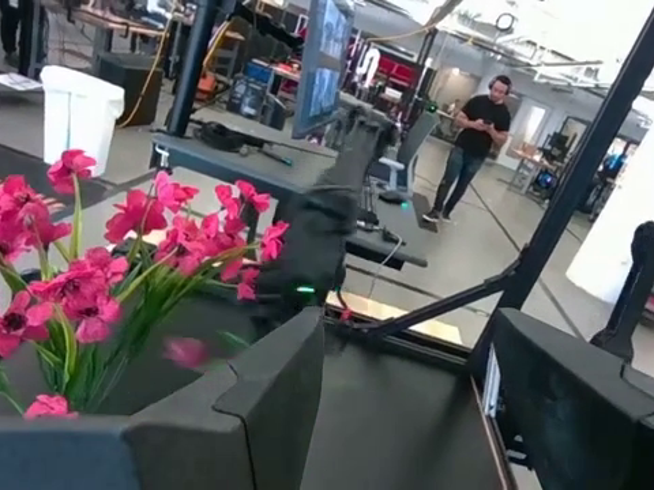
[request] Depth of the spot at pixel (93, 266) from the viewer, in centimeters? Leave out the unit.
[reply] 25.5
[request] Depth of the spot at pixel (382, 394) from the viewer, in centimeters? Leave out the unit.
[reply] 73.6
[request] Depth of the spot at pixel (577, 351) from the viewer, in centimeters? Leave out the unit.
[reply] 7.5
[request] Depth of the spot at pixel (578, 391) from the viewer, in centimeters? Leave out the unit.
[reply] 6.7
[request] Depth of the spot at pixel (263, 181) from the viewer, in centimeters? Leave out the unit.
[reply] 113.6
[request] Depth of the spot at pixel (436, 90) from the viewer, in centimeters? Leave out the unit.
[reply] 486.5
